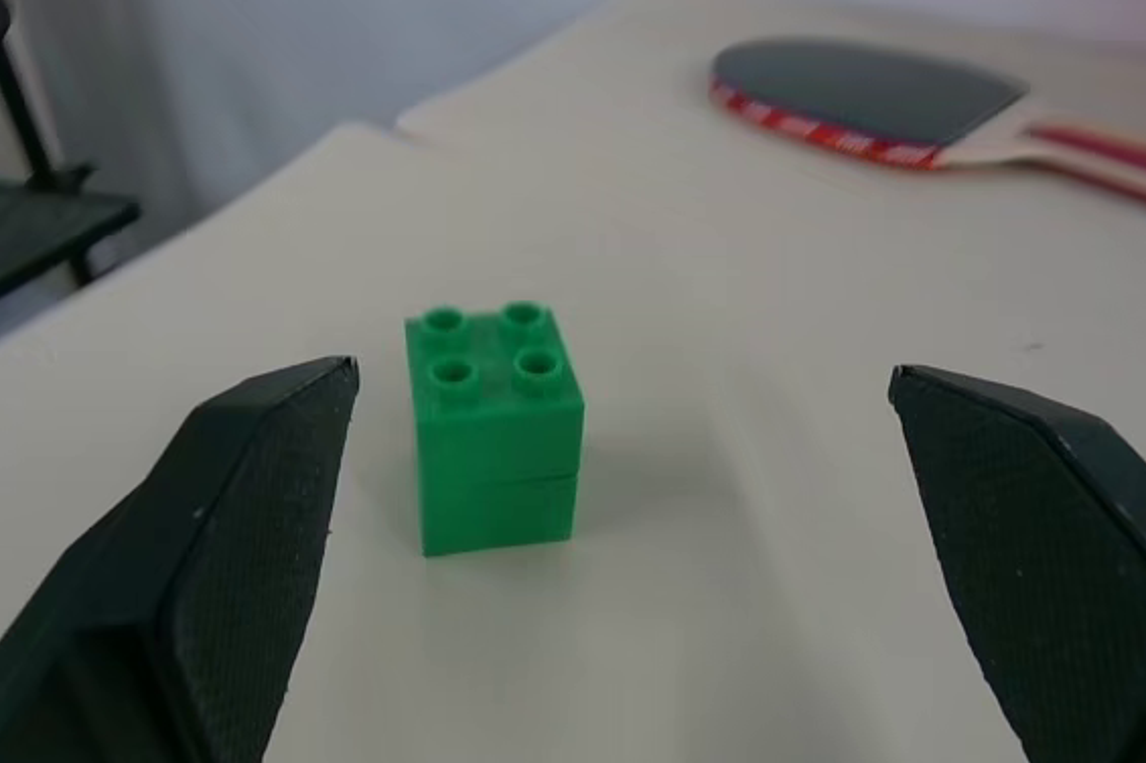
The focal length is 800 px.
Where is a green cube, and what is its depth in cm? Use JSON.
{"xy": [497, 427], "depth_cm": 13.8}
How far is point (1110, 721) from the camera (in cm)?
6.4
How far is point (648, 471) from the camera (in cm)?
17.1
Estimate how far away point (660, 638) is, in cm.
13.8
